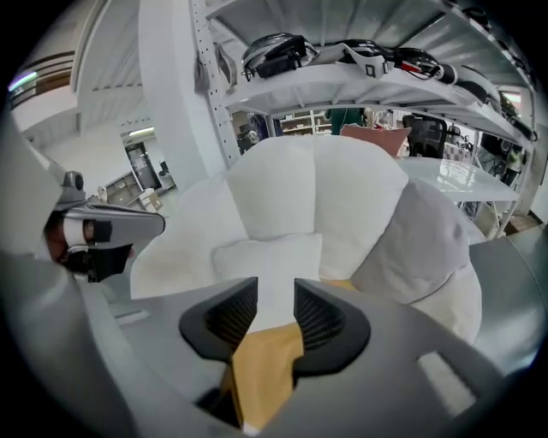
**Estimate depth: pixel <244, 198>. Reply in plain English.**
The z-distance from the camera to pixel <244, 198> is 313 millimeters.

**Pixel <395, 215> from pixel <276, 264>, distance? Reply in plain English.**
Going straight from pixel <395, 215> to pixel <276, 264> covers 286 millimeters.

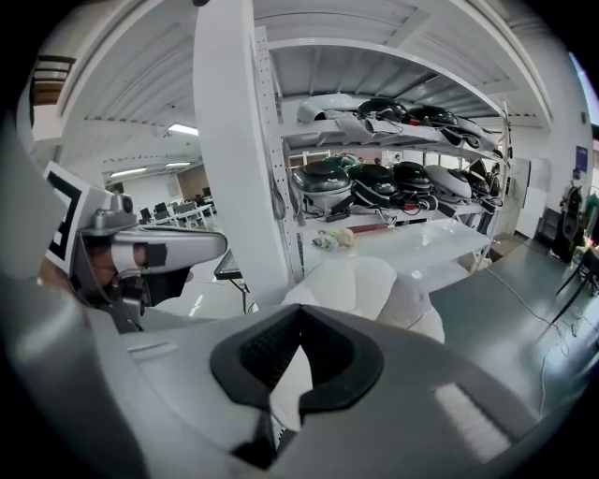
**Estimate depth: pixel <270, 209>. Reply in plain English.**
The z-distance from the camera to pixel <270, 209> is 534 millimeters.

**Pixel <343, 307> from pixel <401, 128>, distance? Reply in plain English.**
Going straight from pixel <343, 307> to pixel <401, 128> covers 841 millimeters.

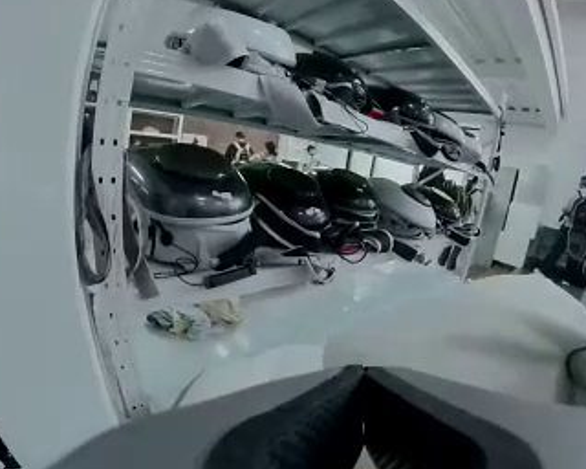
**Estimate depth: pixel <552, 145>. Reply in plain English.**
The z-distance from the camera to pixel <552, 145> is 3004 millimeters.

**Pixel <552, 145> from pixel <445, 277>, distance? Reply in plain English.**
Going straight from pixel <552, 145> to pixel <445, 277> covers 3554 millimeters.

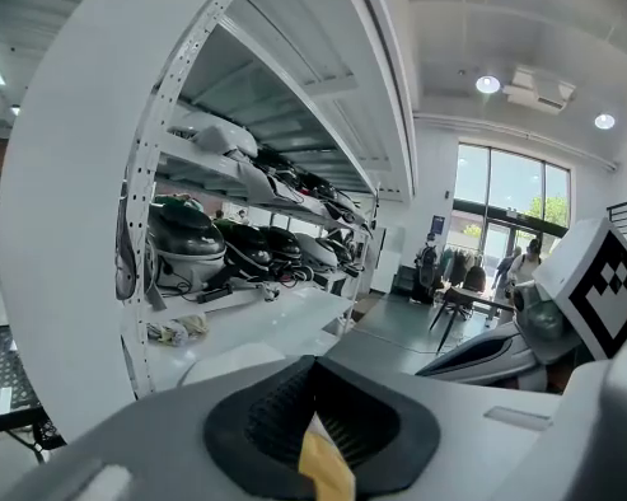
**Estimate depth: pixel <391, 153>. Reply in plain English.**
The z-distance from the camera to pixel <391, 153> is 2424 millimeters.

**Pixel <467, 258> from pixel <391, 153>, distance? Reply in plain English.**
Going straight from pixel <467, 258> to pixel <391, 153> covers 3274 millimeters.

